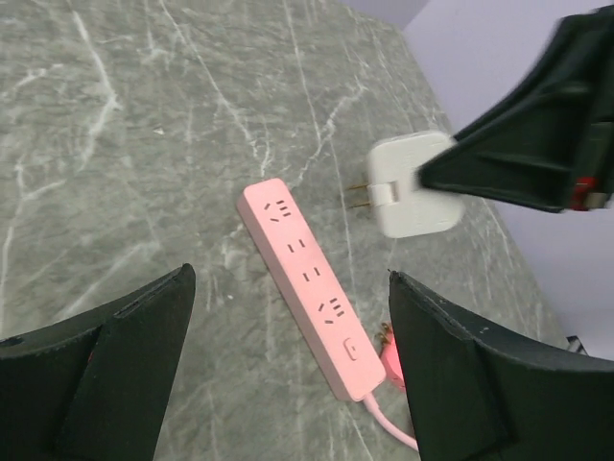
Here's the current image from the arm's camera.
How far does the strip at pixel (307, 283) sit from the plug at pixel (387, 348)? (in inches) approximately 4.6 in
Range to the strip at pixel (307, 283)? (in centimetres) approximately 31.9 cm
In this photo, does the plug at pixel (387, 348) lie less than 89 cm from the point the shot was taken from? yes
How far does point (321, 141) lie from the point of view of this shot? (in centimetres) approximately 46.2 cm
